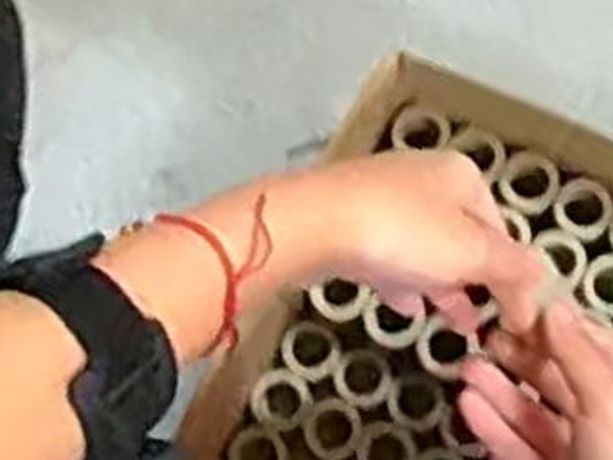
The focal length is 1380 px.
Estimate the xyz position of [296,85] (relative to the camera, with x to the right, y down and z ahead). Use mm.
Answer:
(-5, -79, 748)

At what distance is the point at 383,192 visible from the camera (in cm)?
44.8

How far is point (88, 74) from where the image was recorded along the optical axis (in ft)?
2.415

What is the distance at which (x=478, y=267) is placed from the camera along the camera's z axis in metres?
0.458

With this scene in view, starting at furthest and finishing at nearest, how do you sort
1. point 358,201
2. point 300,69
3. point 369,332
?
1. point 300,69
2. point 369,332
3. point 358,201

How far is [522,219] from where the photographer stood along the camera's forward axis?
0.645 metres

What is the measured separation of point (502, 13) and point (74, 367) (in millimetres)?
464

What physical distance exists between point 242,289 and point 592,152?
29.9cm

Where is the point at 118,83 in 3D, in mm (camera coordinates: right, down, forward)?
(-99, -78, 738)

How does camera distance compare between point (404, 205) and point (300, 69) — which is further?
point (300, 69)

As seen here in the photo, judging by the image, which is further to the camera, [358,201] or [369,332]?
[369,332]

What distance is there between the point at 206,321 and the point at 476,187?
13.4 cm

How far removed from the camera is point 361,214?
0.441m

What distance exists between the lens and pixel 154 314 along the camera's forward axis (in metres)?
0.376

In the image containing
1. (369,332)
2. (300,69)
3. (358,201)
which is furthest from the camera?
(300,69)

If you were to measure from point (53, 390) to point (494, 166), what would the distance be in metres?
0.348

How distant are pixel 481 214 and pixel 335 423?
8.58 inches

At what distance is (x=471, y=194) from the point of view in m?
0.480

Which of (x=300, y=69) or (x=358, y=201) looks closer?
(x=358, y=201)

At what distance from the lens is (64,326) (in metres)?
0.351

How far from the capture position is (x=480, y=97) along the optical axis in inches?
25.39

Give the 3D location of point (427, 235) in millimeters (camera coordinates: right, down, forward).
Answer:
(40, 2, 453)

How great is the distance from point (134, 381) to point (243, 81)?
1.321 ft
